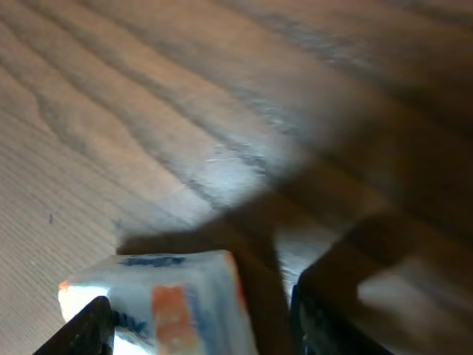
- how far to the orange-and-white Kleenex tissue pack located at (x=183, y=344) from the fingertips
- 0.8cm
